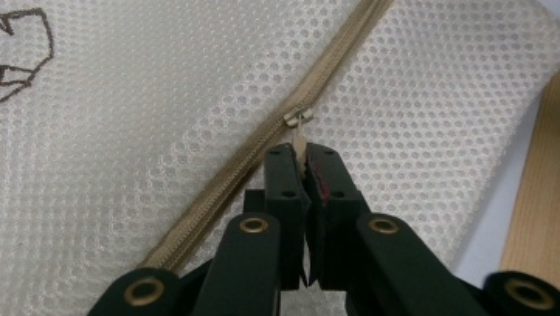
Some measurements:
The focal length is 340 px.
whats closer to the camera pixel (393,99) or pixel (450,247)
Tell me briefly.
Pixel (450,247), by the look of it.
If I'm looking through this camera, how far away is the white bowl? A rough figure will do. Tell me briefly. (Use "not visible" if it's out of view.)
not visible
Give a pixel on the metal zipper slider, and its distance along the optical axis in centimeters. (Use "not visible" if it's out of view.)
(297,118), 12 centimeters
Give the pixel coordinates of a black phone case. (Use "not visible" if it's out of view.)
not visible
